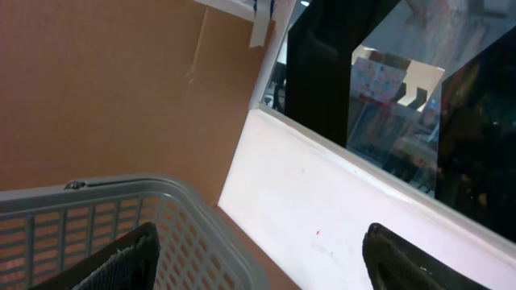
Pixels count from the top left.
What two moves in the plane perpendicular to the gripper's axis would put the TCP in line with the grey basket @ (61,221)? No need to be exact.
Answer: Left: 28 cm, down: 19 cm.
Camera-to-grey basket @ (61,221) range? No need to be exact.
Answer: 37 cm.
